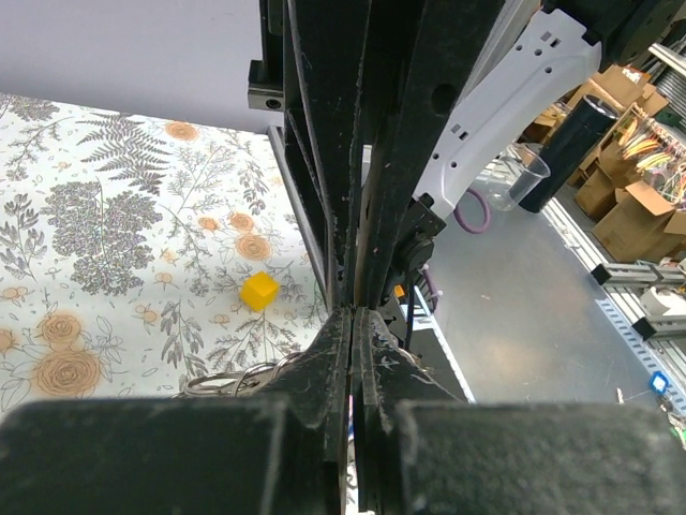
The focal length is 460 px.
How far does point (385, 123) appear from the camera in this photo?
13.2 centimetres

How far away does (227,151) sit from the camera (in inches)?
24.64

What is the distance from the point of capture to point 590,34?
36.7 cm

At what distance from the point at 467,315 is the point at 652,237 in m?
2.588

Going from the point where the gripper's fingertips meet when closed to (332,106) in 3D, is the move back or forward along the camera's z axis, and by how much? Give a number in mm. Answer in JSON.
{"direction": "back", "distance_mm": 23}

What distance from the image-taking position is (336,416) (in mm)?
67

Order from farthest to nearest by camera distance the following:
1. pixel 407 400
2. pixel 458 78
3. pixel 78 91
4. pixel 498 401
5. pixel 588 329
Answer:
pixel 588 329
pixel 78 91
pixel 498 401
pixel 458 78
pixel 407 400

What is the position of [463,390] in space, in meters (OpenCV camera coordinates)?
(0.130, 0.143, 0.488)

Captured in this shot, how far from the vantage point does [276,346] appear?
442 millimetres

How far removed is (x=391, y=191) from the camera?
0.138 m

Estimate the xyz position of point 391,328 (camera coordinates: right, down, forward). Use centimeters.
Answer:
(5.3, 7.6, 49.1)

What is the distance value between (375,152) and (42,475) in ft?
0.407

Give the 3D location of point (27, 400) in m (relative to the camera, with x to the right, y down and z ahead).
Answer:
(-0.226, 0.103, 0.338)

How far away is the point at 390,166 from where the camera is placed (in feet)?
0.440

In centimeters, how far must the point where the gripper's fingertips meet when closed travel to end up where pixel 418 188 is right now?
28.9

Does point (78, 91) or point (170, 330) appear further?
point (78, 91)

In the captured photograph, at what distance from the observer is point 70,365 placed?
1.186ft

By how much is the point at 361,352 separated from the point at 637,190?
9.999 ft

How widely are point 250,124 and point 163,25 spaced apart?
0.573 feet

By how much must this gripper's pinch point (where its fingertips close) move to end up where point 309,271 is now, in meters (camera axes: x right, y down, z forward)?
(-0.042, -0.004, 0.377)

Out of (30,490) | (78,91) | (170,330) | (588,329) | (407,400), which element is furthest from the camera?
(588,329)

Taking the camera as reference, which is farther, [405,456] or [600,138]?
[600,138]

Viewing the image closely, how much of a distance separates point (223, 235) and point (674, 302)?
0.775m

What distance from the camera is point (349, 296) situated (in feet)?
0.495

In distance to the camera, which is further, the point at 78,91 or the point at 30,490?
the point at 78,91

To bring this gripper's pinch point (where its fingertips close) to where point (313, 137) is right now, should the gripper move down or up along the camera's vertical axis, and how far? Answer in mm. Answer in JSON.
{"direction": "up", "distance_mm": 54}

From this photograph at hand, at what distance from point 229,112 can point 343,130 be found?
58.8 centimetres
